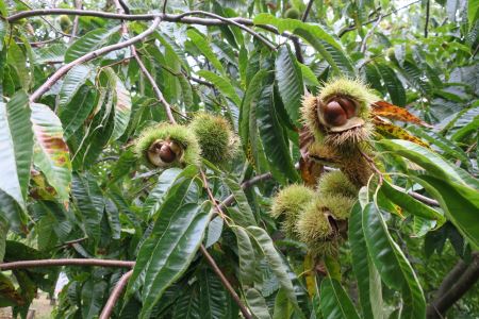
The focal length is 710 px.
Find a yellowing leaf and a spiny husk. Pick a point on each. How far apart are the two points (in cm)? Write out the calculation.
Yellowing leaf: at (396, 113), depth ≈ 71.4 cm
Spiny husk: at (345, 91), depth ≈ 70.1 cm
Gap in the image plane ≈ 5.7 cm
Depth gap = 71.4 − 70.1 = 1.3 cm
Straight-line distance = √(gap in the image plane² + depth gap²) = √(5.7² + 1.3²) = 5.8 cm
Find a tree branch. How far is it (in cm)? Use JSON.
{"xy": [145, 17], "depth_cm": 89.9}
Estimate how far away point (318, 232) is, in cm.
70.1
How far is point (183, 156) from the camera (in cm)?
82.4
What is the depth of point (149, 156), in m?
0.851
